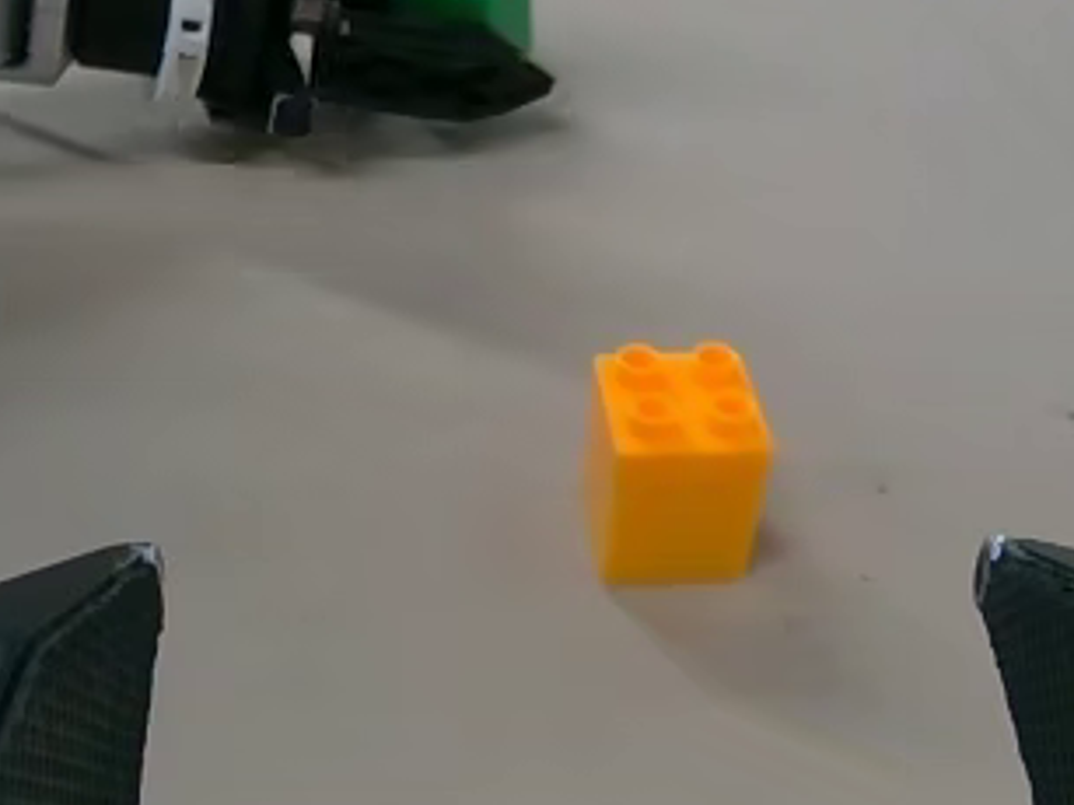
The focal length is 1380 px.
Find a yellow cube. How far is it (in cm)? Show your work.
Location: (680, 428)
Opposite edges: (678, 355), (678, 582)
Span in pixels = 582 - 355 = 227 px
Actual span ≈ 4.3 cm
Distance from the camera = focal length × actual span / span in pixels = 1380 × 4.3 / 227 = 26.1 cm
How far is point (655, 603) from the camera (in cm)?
26.1
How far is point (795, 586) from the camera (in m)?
0.264
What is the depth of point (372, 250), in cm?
36.1
